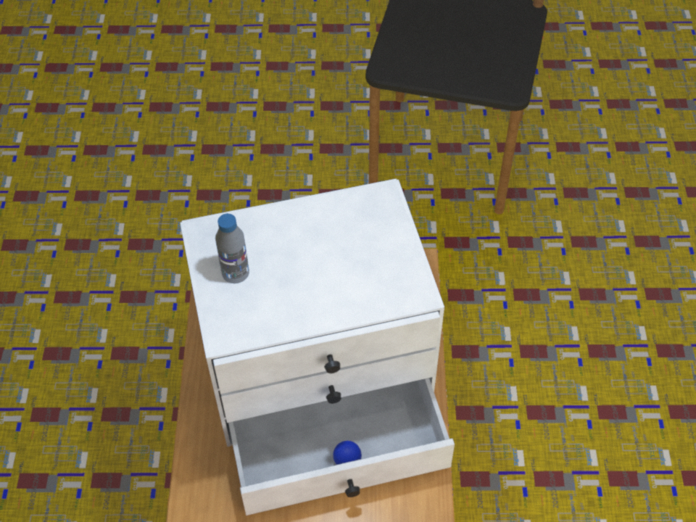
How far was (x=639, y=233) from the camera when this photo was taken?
3.003 metres

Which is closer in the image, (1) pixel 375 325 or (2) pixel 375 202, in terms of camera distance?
(1) pixel 375 325

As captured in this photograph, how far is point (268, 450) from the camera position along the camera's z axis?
6.345 ft

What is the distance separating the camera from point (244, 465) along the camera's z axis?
6.291 ft

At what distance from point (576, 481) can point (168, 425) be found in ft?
3.398

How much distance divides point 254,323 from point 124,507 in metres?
1.025

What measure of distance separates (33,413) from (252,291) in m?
1.179

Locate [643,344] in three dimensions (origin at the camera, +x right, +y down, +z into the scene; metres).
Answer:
(0.793, 0.225, 2.785)

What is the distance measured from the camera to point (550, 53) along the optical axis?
11.305 ft

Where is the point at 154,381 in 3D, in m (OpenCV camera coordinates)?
(-0.511, 0.318, 2.733)

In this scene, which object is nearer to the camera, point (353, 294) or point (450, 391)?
point (353, 294)

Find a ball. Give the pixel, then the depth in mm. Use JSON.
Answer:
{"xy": [346, 452], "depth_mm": 1873}

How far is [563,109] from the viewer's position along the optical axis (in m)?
3.296

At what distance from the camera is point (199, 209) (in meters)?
3.071

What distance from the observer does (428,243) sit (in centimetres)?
299.1

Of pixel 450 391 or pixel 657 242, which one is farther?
pixel 657 242

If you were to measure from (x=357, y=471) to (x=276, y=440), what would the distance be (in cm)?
19.5

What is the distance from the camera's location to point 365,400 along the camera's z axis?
78.48 inches
